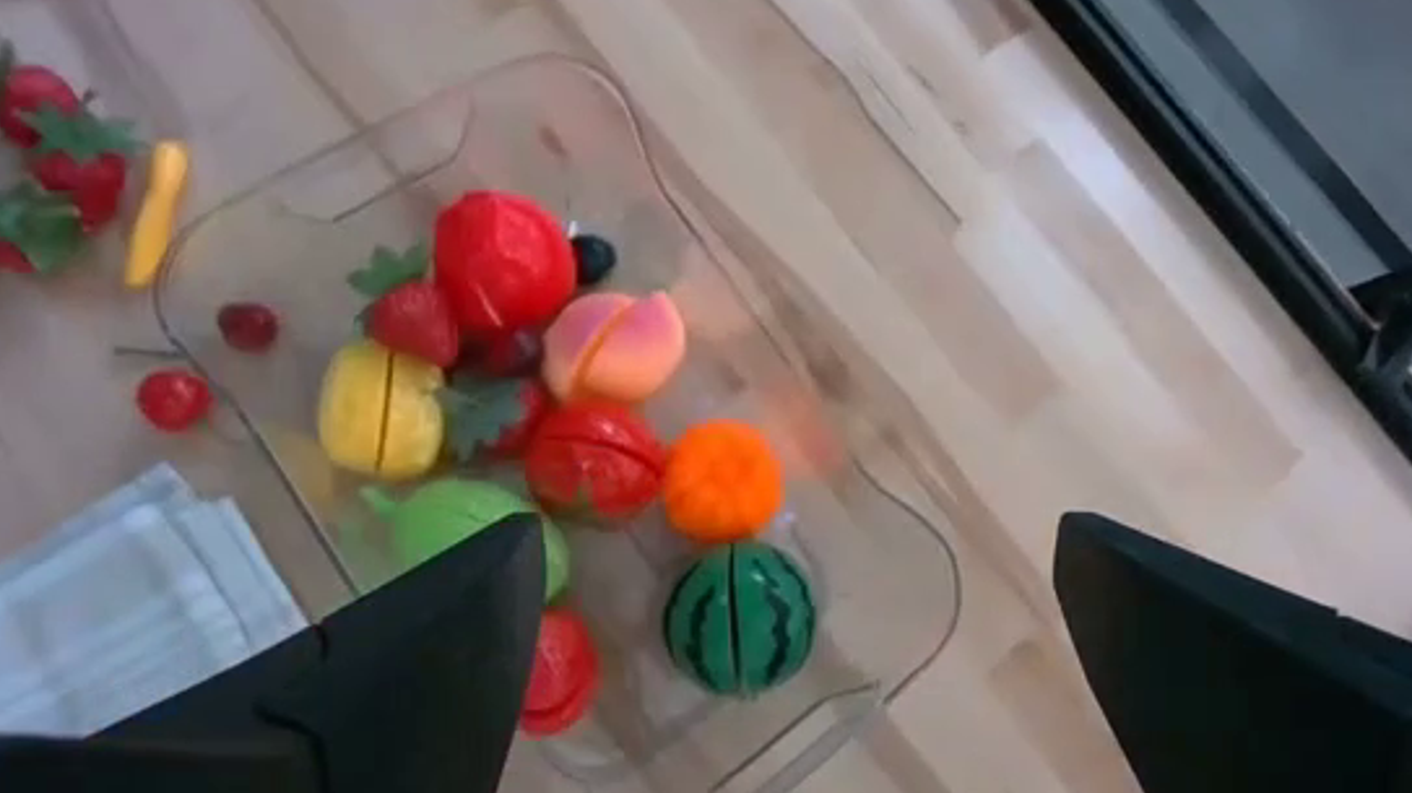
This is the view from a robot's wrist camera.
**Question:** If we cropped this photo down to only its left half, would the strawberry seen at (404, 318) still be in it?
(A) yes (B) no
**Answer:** A

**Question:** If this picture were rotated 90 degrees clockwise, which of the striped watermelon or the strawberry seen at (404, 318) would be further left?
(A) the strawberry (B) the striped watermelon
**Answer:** B

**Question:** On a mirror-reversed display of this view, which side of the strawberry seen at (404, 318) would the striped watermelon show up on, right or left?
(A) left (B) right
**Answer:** A

